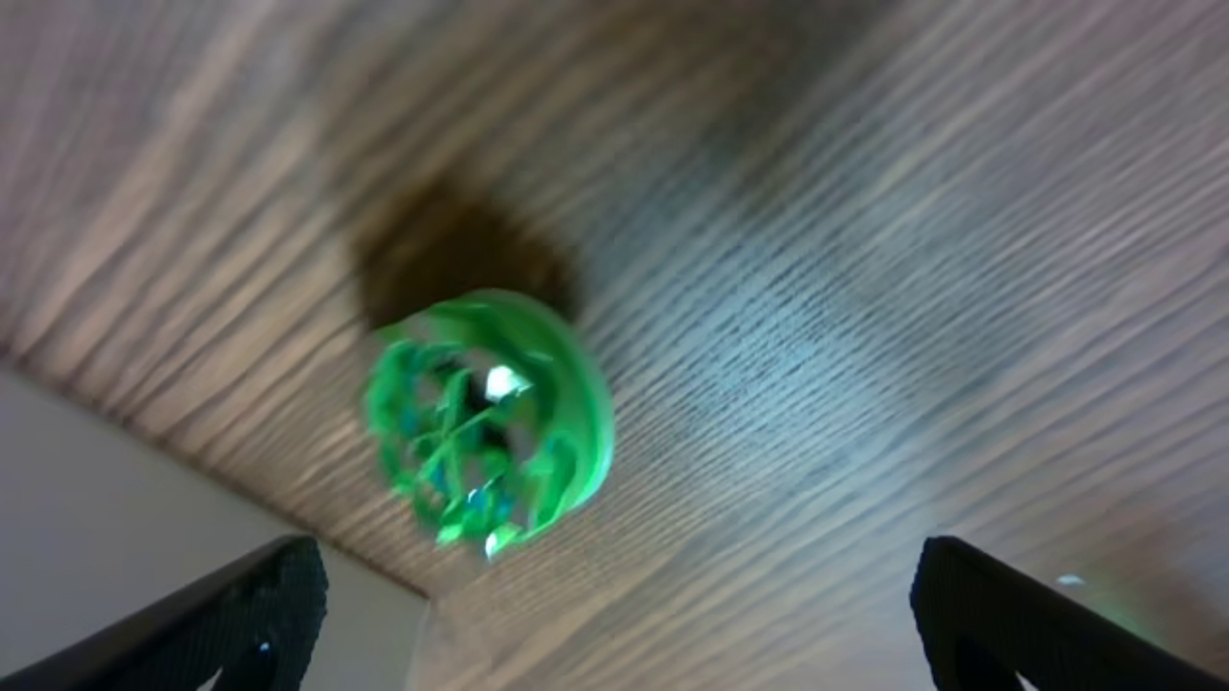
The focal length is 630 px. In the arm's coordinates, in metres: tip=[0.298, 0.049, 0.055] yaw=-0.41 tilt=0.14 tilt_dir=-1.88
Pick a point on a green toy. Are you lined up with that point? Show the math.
Green toy: pixel (488, 396)
Where the gripper would land: (607, 434)
Offset right in the picture ≈ -0.021 m
Offset up in the picture ≈ 0.011 m
Picture right, in the arm's axes = (cos(yaw), sin(yaw)) = (cos(-0.41), sin(-0.41)) = (0.917, -0.399)
Picture up, in the arm's axes = (-sin(yaw), cos(yaw)) = (0.399, 0.917)
Move = offset right × picture right + offset up × picture up = -0.021 × (0.917, -0.399) + 0.011 × (0.399, 0.917) = (-0.015, 0.018) m
Goal = tip + move = (0.298, 0.049) + (-0.015, 0.018) = (0.283, 0.067) m
Length of the move = √((-0.015)² + 0.018²) = 0.023 m
Lined up (within 0.02 m)? 0.023 ≥ 0.02, so no
